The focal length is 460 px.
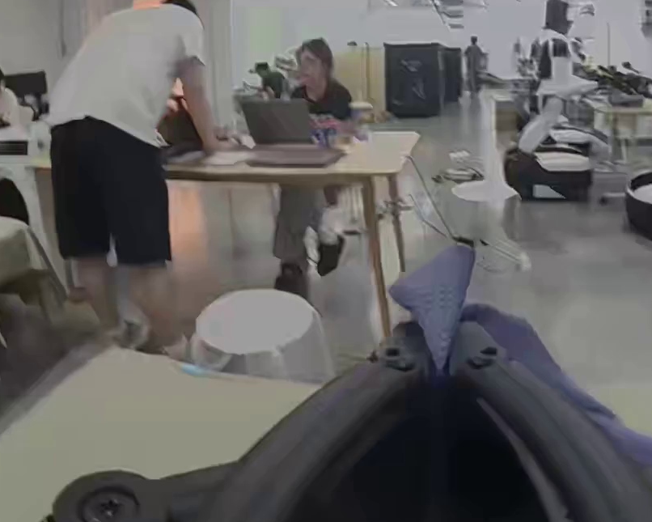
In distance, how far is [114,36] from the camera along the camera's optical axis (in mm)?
1398

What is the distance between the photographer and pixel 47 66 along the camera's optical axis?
236.32 inches

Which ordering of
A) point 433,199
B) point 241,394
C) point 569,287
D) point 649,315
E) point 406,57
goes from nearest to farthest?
point 241,394 < point 649,315 < point 569,287 < point 433,199 < point 406,57

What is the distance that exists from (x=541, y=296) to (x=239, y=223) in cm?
199.1

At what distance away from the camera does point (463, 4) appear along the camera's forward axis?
6.570 metres

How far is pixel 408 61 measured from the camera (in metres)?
7.039

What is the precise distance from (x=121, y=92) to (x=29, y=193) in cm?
110.8

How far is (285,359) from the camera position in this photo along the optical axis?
1.147 meters

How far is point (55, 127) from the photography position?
4.427ft

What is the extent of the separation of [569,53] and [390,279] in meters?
2.055

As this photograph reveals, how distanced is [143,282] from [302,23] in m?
7.125

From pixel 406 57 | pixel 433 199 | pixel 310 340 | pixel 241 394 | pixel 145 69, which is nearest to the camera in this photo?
pixel 241 394

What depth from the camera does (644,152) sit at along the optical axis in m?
2.910

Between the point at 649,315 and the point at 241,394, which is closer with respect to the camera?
the point at 241,394

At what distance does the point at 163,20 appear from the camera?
57.84 inches

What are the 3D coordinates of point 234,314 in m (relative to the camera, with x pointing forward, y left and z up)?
(1.279, 0.251, -0.152)

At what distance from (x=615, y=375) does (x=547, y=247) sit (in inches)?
47.22

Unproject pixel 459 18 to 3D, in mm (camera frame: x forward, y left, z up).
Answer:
(6699, -2167, 4029)

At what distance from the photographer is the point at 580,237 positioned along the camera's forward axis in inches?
99.64

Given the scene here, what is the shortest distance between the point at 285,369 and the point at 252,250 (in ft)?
6.155

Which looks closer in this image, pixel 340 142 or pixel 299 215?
pixel 340 142

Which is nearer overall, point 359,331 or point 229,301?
point 229,301

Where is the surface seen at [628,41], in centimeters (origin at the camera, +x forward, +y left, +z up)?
(405.4, -345.8, 240.4)
